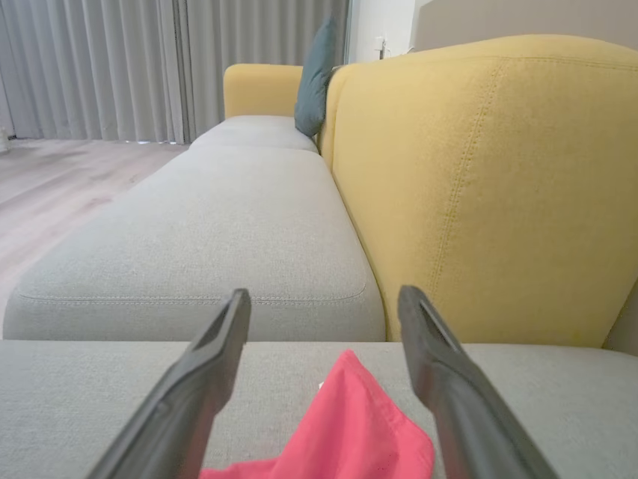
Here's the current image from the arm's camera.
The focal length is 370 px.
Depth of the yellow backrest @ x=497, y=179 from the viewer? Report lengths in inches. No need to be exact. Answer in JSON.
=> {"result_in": 16}
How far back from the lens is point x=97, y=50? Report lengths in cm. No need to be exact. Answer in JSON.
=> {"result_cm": 319}
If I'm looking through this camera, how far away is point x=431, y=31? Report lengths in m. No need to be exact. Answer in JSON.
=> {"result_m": 1.37}
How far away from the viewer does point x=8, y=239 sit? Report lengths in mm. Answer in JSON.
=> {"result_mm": 1428}
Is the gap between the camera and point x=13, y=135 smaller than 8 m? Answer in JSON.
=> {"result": true}
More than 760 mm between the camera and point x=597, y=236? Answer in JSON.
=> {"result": false}
